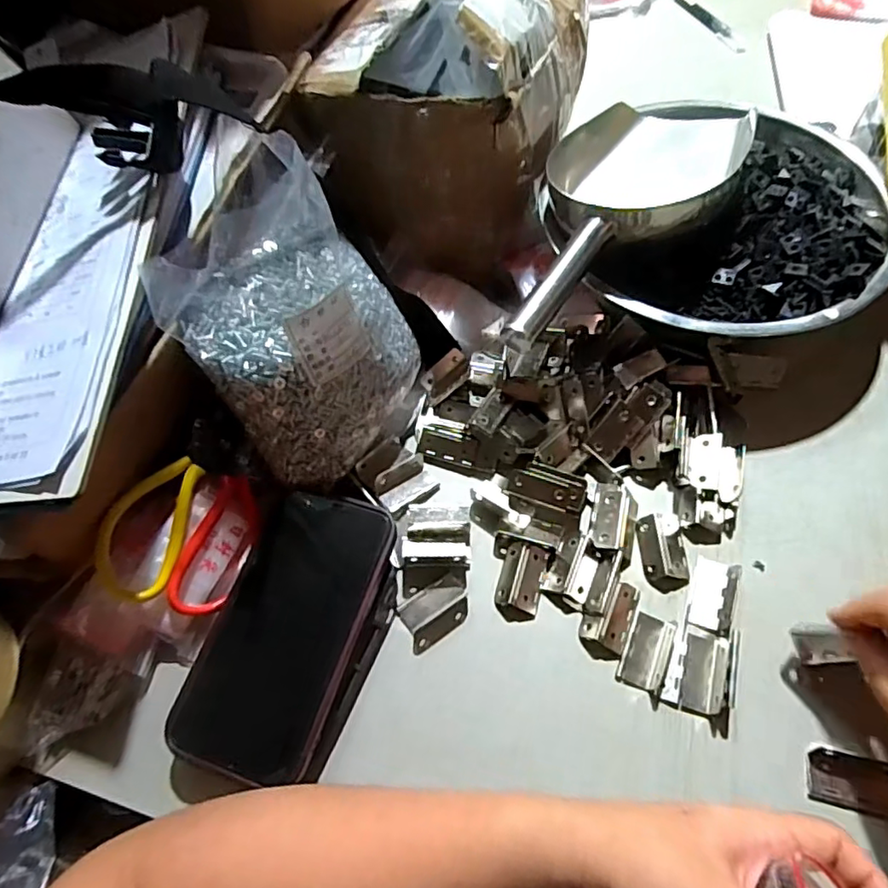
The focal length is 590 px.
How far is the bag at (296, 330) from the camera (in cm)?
37.3
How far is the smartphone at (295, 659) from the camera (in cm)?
34.2
